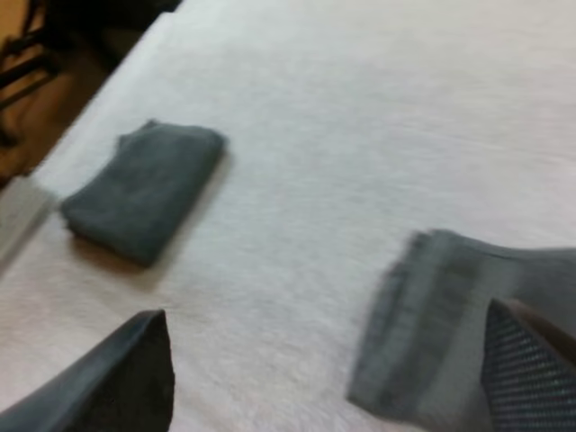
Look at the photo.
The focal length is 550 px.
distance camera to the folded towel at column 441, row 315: 0.415 metres
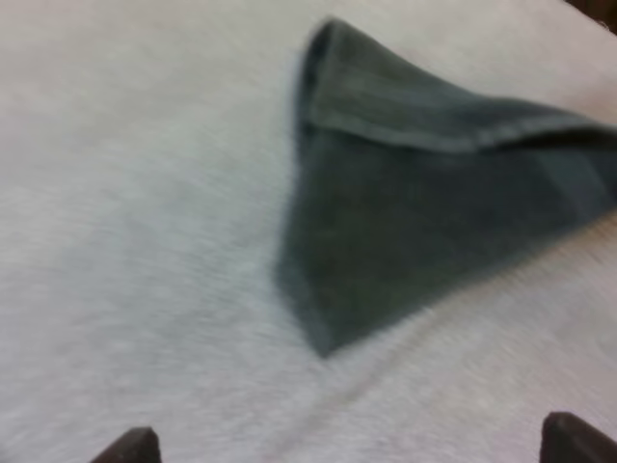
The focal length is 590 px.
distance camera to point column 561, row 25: 0.551 metres
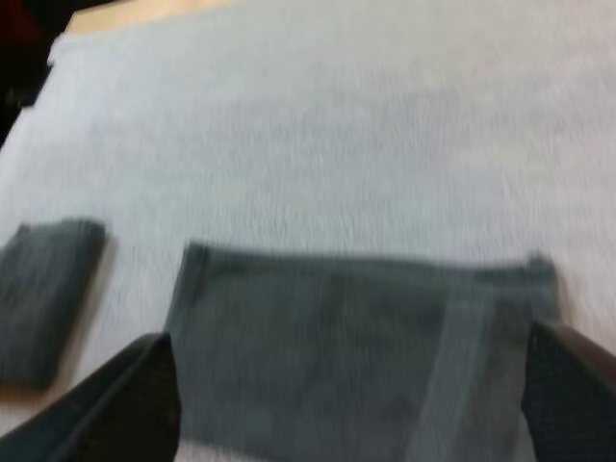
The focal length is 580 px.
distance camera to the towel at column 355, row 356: 0.370 metres
